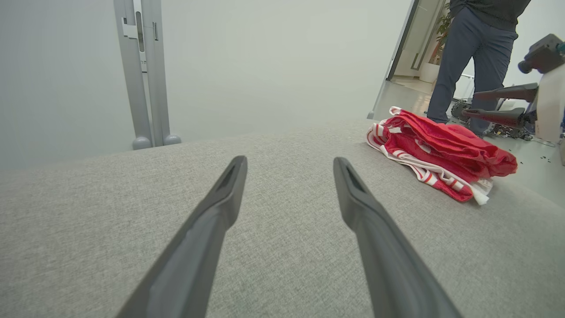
A string stretched from the grey metal post at 145,75 to the garment at 446,141 would measure 0.583 m.
The camera is separated from the garment at 446,141 by 0.289 m.
Comparing the grey metal post at 145,75 and the person at 468,53, the more distant object is the person.
The range from the camera to the spot at 304,146 is 0.333 m.
The camera is separated from the spot at 366,65 by 0.887 m.
From the viewpoint of this photo, the spot at 445,236 is 0.210 m away.
